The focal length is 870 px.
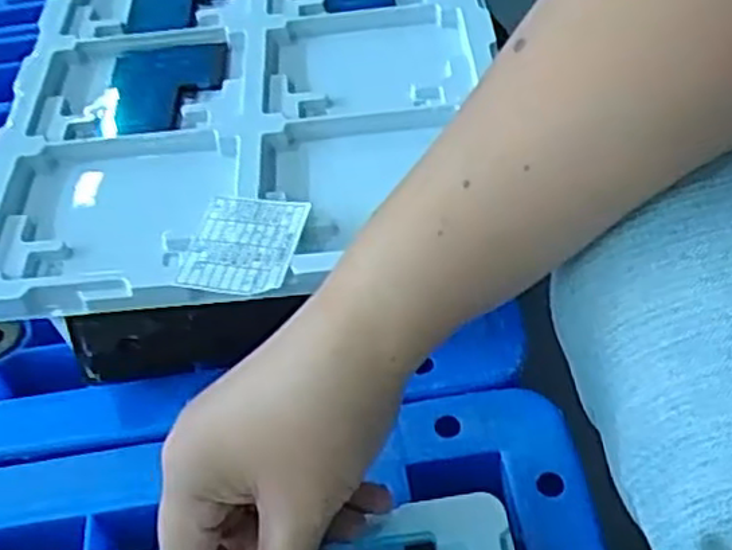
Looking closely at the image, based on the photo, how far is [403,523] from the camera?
1.134 ft

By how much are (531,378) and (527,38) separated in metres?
0.18

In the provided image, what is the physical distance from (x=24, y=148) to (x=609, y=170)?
0.33 m

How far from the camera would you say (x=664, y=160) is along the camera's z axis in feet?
0.83

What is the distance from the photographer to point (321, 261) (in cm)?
39.3

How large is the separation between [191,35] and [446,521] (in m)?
0.33

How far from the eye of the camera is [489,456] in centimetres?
37.9

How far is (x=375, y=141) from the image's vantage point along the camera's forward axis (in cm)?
46.3

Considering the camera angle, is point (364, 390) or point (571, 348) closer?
point (364, 390)

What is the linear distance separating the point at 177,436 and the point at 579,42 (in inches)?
7.14

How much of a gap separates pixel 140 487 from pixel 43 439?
5.6cm

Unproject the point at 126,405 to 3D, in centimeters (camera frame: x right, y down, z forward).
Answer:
(-11.2, 6.1, 40.9)

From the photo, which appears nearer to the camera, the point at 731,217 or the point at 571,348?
the point at 731,217

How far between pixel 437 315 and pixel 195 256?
16.2cm

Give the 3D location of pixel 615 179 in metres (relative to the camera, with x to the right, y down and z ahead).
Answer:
(0.075, -0.028, 0.257)

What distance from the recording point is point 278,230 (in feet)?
1.34

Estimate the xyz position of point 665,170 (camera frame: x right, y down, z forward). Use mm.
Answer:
(89, -31, 256)

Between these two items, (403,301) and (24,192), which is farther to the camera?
(24,192)

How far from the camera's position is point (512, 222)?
0.867 feet

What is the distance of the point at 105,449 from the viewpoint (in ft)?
1.30

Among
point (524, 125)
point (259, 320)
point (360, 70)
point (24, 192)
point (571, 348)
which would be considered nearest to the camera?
point (524, 125)

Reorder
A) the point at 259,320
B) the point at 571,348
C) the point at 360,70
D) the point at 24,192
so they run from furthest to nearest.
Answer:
the point at 360,70 → the point at 24,192 → the point at 259,320 → the point at 571,348

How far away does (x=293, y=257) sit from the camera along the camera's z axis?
0.39 meters
